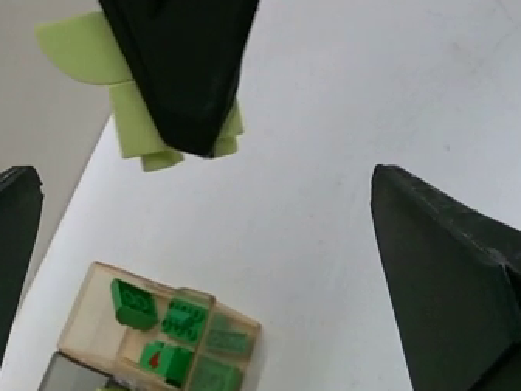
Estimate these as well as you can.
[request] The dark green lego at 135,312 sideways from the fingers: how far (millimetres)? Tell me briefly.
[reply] About 72 millimetres to the left, I think.
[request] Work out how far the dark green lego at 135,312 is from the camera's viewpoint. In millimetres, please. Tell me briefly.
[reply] I'd say 532 millimetres.
